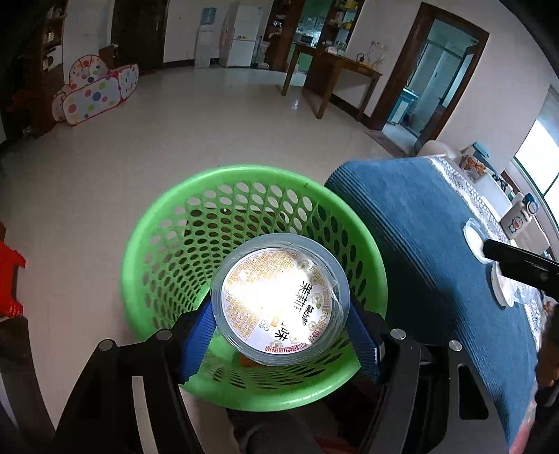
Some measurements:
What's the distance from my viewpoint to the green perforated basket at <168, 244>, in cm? 22.8 centimetres.
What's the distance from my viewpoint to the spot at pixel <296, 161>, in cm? 147.1 centimetres.
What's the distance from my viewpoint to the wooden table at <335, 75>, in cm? 165.2 centimetres.
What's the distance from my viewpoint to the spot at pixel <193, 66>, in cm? 290.3 centimetres.
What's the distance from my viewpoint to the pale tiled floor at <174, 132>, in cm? 140.1 centimetres.
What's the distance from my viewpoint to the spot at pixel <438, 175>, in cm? 38.1 centimetres.
